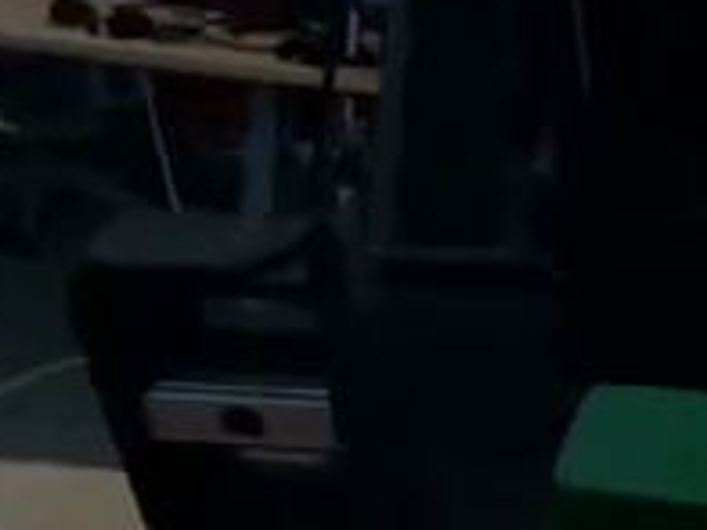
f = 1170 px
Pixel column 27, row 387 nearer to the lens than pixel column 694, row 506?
No.
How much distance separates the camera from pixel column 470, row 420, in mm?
143 mm or so.
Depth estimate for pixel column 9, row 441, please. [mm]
It's roughly 2386 mm from the lens.
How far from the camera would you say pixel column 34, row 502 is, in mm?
About 706 mm.
